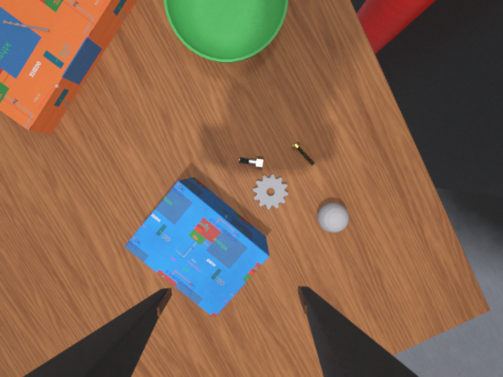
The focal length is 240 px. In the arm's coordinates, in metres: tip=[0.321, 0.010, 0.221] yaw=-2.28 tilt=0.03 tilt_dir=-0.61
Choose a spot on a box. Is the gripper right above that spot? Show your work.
Box: at (200, 245)
Spot straight below the gripper: (246, 207)
Offset right in the image ≈ -0.052 m
Offset up in the image ≈ -0.029 m
Image right, in the arm's axes = (cos(yaw), sin(yaw)) = (cos(-2.28), sin(-2.28)) = (-0.651, -0.759)
Image up, in the arm's axes = (-sin(yaw), cos(yaw)) = (0.759, -0.651)
Move = offset right × image right + offset up × image up = -0.052 × (-0.651, -0.759) + (-0.029) × (0.759, -0.651) = (0.012, 0.058) m
New position = tip + move = (0.321, 0.010) + (0.012, 0.058) = (0.333, 0.068) m
Length of the move = √(0.012² + 0.058²) = 0.059 m
Lined up (within 0.02 m)? 0.059 ≥ 0.02, so no
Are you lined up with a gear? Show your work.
Gear: at (276, 195)
Spot straight below the gripper: (246, 207)
Offset right in the image ≈ 0.041 m
Offset up in the image ≈ 0.018 m
Image right, in the arm's axes = (cos(yaw), sin(yaw)) = (cos(-2.28), sin(-2.28)) = (-0.651, -0.759)
Image up, in the arm's axes = (-sin(yaw), cos(yaw)) = (0.759, -0.651)
Move = offset right × image right + offset up × image up = 0.041 × (-0.651, -0.759) + 0.018 × (0.759, -0.651) = (-0.013, -0.043) m
New position = tip + move = (0.321, 0.010) + (-0.013, -0.043) = (0.308, -0.033) m
Length of the move = √((-0.013)² + (-0.043)²) = 0.045 m
Lined up (within 0.02 m)? 0.045 ≥ 0.02, so no
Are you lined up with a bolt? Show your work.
Bolt: at (253, 162)
Spot straight below the gripper: (246, 207)
Offset right in the image ≈ 0.010 m
Offset up in the image ≈ 0.064 m
Image right, in the arm's axes = (cos(yaw), sin(yaw)) = (cos(-2.28), sin(-2.28)) = (-0.651, -0.759)
Image up, in the arm's axes = (-sin(yaw), cos(yaw)) = (0.759, -0.651)
Move = offset right × image right + offset up × image up = 0.010 × (-0.651, -0.759) + 0.064 × (0.759, -0.651) = (0.042, -0.049) m
New position = tip + move = (0.321, 0.010) + (0.042, -0.049) = (0.363, -0.039) m
Length of the move = √(0.042² + (-0.049)²) = 0.065 m
Lined up (within 0.02 m)? 0.065 ≥ 0.02, so no
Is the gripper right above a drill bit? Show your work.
Drill bit: at (27, 26)
Spot straight below the gripper: (246, 207)
Offset right in the image ≈ -0.250 m
Offset up in the image ≈ 0.227 m
Image right, in the arm's axes = (cos(yaw), sin(yaw)) = (cos(-2.28), sin(-2.28)) = (-0.651, -0.759)
Image up, in the arm's axes = (-sin(yaw), cos(yaw)) = (0.759, -0.651)
Move = offset right × image right + offset up × image up = -0.250 × (-0.651, -0.759) + 0.227 × (0.759, -0.651) = (0.335, 0.042) m
New position = tip + move = (0.321, 0.010) + (0.335, 0.042) = (0.656, 0.052) m
Length of the move = √(0.335² + 0.042²) = 0.338 m
Lined up (within 0.02 m)? 0.338 ≥ 0.02, so no
